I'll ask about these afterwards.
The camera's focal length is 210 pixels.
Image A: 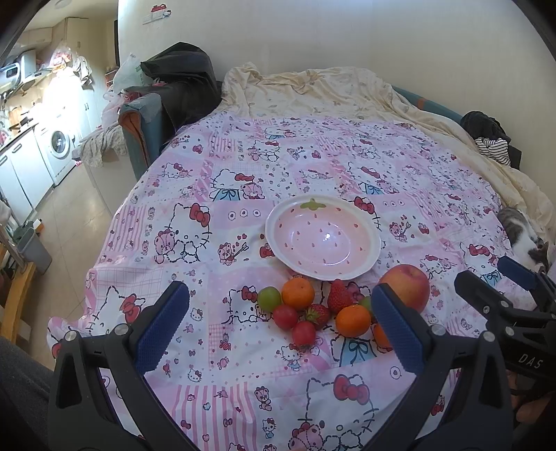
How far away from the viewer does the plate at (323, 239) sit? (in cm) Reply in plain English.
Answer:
Looking through the camera, the plate at (323, 239) is about 37 cm away.
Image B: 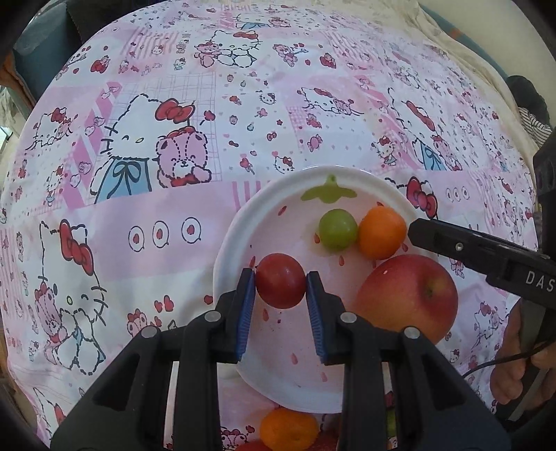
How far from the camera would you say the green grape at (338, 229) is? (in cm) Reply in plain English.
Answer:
Relative to the camera, the green grape at (338, 229) sits at a depth of 16 cm.
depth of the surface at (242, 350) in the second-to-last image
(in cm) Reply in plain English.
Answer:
From where the picture was taken, the surface at (242, 350) in the second-to-last image is about 22 cm away.
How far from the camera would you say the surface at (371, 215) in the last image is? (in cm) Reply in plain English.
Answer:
The estimated depth of the surface at (371, 215) in the last image from the camera is 16 cm.
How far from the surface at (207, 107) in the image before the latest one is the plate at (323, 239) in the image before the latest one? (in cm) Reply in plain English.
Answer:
Measured point to point, the plate at (323, 239) in the image before the latest one and the surface at (207, 107) in the image before the latest one are 105 cm apart.
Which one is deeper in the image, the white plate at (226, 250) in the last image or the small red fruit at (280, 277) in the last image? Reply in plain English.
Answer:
Of the pair the small red fruit at (280, 277) in the last image and the white plate at (226, 250) in the last image, the one farther out is the white plate.
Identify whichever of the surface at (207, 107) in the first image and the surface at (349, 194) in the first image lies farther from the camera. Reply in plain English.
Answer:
Measured from the camera, the farther of the surface at (207, 107) in the first image and the surface at (349, 194) in the first image is the surface at (207, 107) in the first image.
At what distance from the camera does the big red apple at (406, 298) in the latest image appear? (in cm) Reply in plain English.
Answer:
The distance from the camera to the big red apple at (406, 298) in the latest image is 11 cm.
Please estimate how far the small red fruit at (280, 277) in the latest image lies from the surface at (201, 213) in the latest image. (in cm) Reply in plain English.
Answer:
distance from the small red fruit at (280, 277) in the latest image to the surface at (201, 213) in the latest image is roughly 7 cm
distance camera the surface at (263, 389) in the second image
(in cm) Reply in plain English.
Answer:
Measured from the camera, the surface at (263, 389) in the second image is 11 cm away.
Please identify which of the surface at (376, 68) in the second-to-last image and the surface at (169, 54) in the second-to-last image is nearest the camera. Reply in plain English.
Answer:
In the comparison between the surface at (376, 68) in the second-to-last image and the surface at (169, 54) in the second-to-last image, the closer to the camera is the surface at (169, 54) in the second-to-last image.
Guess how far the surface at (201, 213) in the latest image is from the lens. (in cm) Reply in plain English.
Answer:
The camera depth at the surface at (201, 213) in the latest image is 14 cm.
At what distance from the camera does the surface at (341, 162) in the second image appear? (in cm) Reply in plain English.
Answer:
The estimated depth of the surface at (341, 162) in the second image from the camera is 18 cm.
